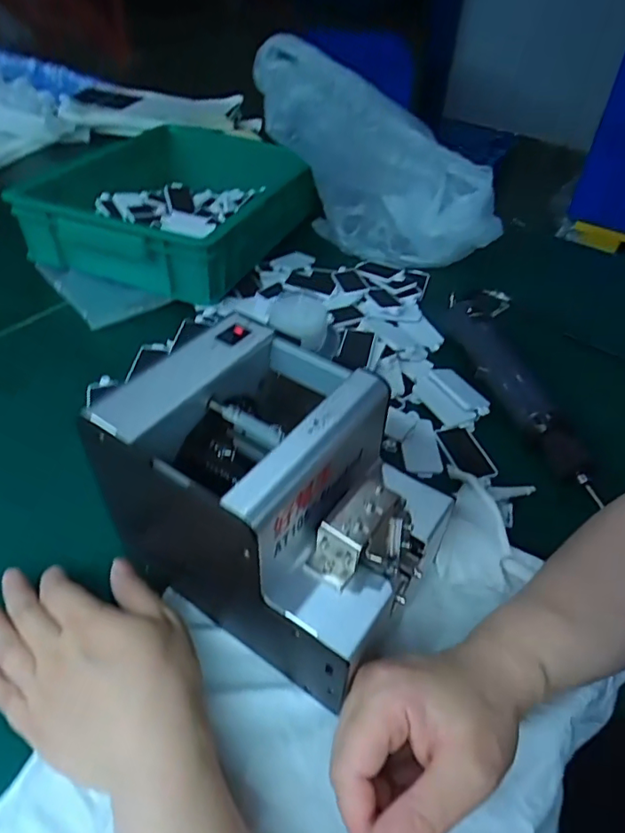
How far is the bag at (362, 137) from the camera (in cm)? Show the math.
Edge pixels: (253, 66), (498, 239)
True span across the view ≈ 35.1 cm
Apparent span = √((498 - 253)² + (239 - 66)²) = 300 px
Focal length ≈ 540 px
Distance = focal length · true span / apparent span = 540 · 35.1 / 300 = 63.2 cm
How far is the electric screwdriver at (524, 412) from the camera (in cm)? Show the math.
Edge pixels: (448, 305), (603, 505)
True span across the view ≈ 23.6 cm
Apparent span = √((603 - 448)² + (505 - 305)²) = 253 px
Distance = focal length · true span / apparent span = 540 · 23.6 / 253 = 50.4 cm
